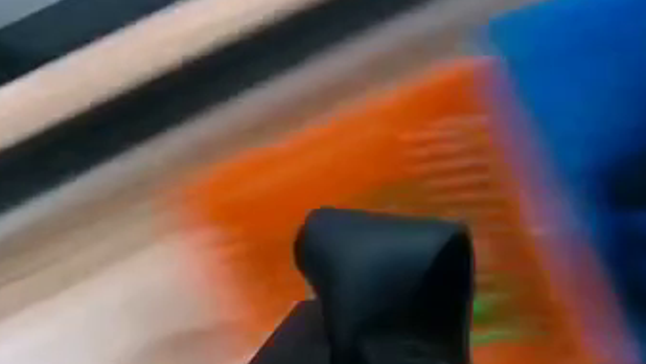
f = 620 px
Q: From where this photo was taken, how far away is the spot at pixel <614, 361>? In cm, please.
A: 22.0 cm
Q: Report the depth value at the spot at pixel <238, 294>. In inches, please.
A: 9.8 in
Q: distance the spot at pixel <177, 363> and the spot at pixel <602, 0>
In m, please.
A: 0.210 m
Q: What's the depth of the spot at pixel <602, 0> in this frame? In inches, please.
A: 9.0 in
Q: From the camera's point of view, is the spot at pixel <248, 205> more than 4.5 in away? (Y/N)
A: Y
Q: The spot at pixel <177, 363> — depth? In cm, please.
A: 24.6 cm
